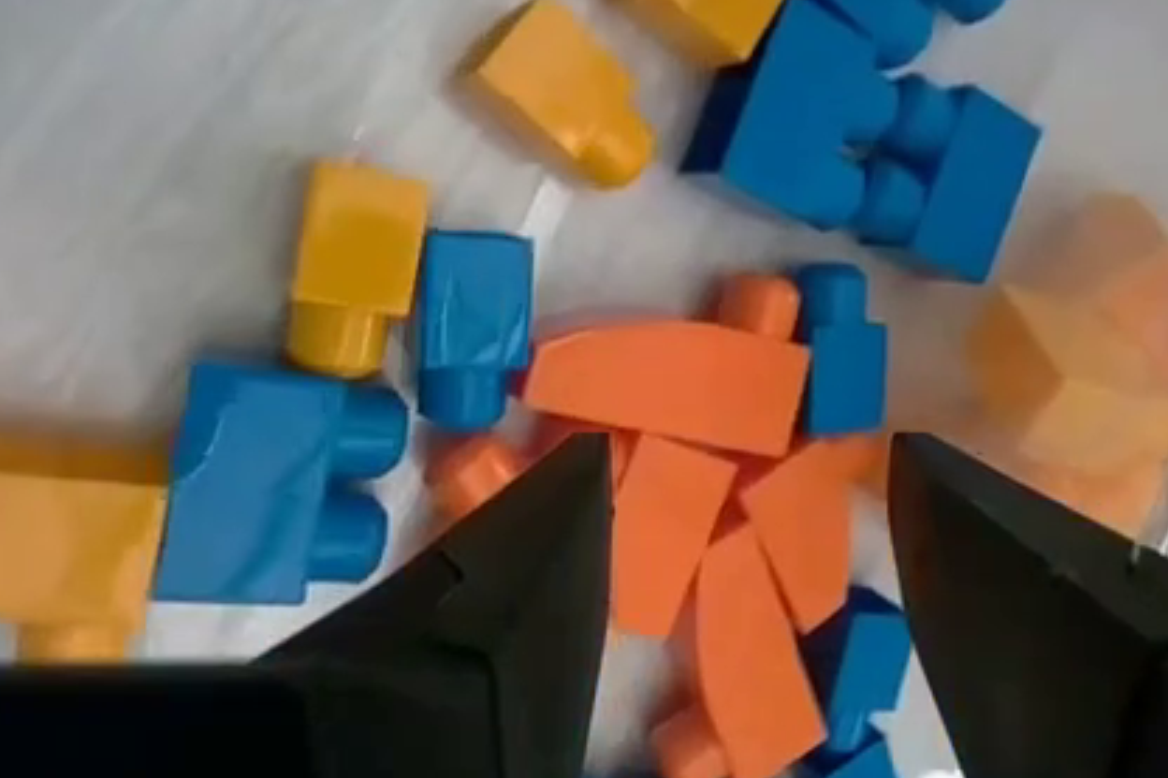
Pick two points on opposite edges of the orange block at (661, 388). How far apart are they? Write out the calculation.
Physical span ≈ 3.5 cm
Edge pixels: (653, 432), (675, 322)
Span in pixels = √((675 - 653)² + (432 - 322)²) = 112 px
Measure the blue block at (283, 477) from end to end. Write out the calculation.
Physical span ≈ 6.2 cm
Edge pixels: (263, 602), (301, 375)
Span in pixels = √((301 - 263)² + (602 - 375)²) = 230 px
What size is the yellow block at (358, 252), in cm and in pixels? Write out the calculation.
Physical span ≈ 5.8 cm
Edge pixels: (338, 376), (373, 165)
Span in pixels = √((373 - 338)² + (376 - 165)²) = 214 px
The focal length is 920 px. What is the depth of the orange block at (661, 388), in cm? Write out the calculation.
Distance from the camera = focal length · physical span / span in pixels = 920 · 3.5 / 112 = 28.8 cm
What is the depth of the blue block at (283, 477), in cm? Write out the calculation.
Distance from the camera = focal length · physical span / span in pixels = 920 · 6.2 / 230 = 24.8 cm
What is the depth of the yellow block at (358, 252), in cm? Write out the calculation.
Distance from the camera = focal length · physical span / span in pixels = 920 · 5.8 / 214 = 24.9 cm
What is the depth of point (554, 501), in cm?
8.4
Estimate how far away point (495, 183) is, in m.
0.289
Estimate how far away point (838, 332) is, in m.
0.312
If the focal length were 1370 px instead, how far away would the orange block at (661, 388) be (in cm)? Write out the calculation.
Distance from the camera = focal length · physical span / span in pixels = 1370 · 3.5 / 112 = 42.8 cm
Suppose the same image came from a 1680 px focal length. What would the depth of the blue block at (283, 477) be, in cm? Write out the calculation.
Distance from the camera = focal length · physical span / span in pixels = 1680 · 6.2 / 230 = 45.3 cm
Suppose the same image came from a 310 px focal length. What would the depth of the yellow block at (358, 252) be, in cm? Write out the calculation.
Distance from the camera = focal length · physical span / span in pixels = 310 · 5.8 / 214 = 8.4 cm
